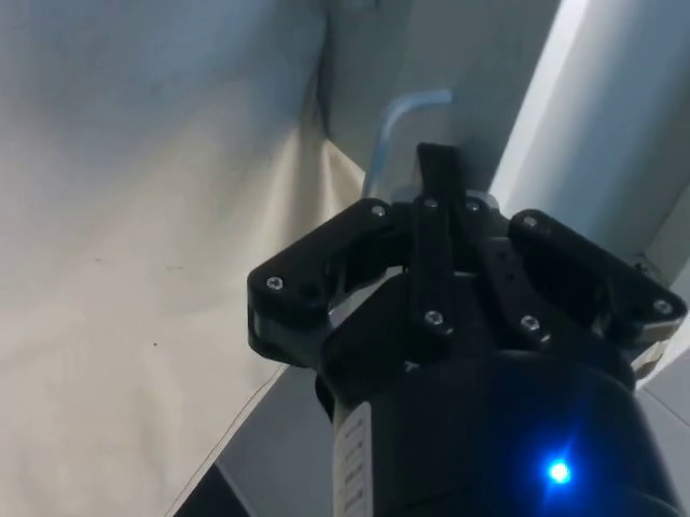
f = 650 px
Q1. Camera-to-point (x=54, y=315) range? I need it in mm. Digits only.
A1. 535

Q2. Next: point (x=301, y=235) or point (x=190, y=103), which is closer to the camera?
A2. point (x=190, y=103)

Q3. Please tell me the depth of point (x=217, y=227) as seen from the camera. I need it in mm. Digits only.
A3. 583

